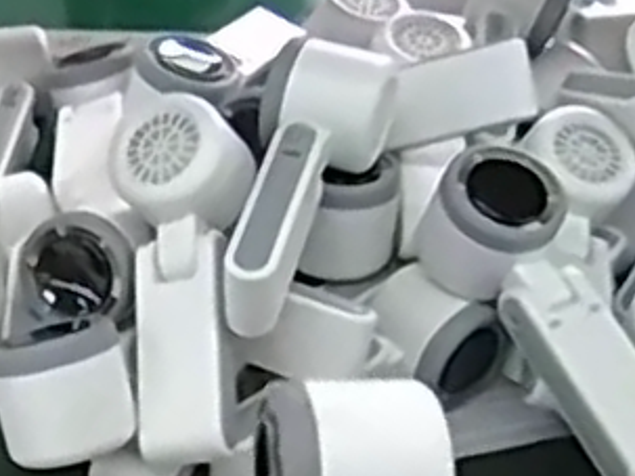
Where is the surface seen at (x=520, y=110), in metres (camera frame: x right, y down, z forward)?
(0.100, -0.063, 0.659)

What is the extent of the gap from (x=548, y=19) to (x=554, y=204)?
210 mm

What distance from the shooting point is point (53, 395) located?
20.68 inches

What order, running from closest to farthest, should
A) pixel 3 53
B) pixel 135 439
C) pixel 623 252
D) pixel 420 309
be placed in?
pixel 135 439
pixel 420 309
pixel 623 252
pixel 3 53

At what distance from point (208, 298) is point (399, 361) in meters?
0.114

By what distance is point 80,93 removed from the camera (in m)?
0.754

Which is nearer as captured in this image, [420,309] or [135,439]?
[135,439]

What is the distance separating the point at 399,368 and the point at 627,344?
0.342ft

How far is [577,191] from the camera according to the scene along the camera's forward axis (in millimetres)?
663

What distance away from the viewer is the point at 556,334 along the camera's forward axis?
0.581 meters

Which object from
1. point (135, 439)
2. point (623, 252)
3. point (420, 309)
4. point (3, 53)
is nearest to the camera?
point (135, 439)

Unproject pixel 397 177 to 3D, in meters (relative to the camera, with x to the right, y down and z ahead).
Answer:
(0.039, -0.030, 0.645)

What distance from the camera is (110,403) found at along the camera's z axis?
0.532m

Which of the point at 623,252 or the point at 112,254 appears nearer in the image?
the point at 112,254

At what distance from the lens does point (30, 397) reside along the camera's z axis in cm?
52.5

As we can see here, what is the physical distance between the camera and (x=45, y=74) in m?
0.784

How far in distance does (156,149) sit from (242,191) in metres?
0.044

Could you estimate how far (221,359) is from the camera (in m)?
0.545

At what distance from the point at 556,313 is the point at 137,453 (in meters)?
0.197

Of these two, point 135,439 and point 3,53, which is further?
point 3,53

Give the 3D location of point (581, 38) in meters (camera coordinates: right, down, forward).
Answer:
(0.159, -0.120, 0.811)

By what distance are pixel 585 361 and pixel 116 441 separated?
21.0 cm

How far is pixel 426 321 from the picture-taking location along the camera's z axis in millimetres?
623
